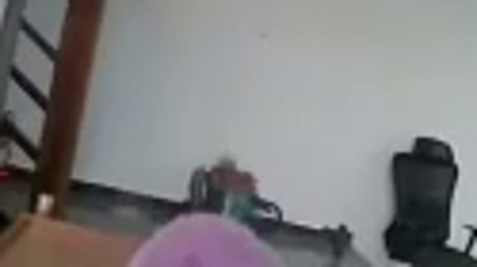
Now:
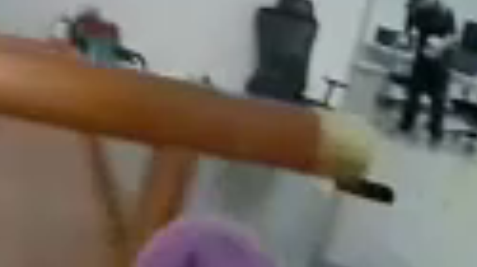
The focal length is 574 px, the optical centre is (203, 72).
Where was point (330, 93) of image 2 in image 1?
[472, 242]
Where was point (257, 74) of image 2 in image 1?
[395, 222]
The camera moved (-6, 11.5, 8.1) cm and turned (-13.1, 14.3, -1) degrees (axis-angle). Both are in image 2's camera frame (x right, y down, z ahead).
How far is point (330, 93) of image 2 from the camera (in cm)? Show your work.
In image 1: (472, 242)
Lens distortion: too large to triangulate
Depth by eye ≈ 384.3 cm
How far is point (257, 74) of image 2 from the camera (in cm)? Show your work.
In image 1: (395, 222)
Lens distortion: too large to triangulate
Depth by eye ≈ 371.2 cm
